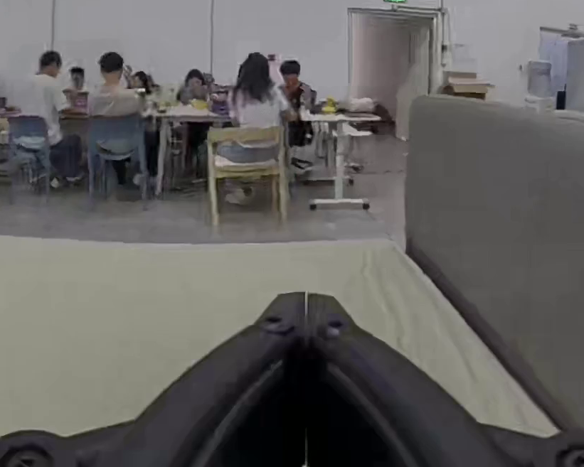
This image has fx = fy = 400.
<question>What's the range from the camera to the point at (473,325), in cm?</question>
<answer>roughly 90.0 centimetres</answer>
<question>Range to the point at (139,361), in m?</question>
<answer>roughly 0.800 metres</answer>
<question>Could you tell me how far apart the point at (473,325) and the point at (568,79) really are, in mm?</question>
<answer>roughly 9060 millimetres</answer>
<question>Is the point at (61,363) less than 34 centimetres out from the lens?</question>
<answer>no</answer>
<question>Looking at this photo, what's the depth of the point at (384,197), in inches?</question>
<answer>roughly 145.1 inches</answer>
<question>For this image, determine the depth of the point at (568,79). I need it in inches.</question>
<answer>roughly 279.3 inches</answer>
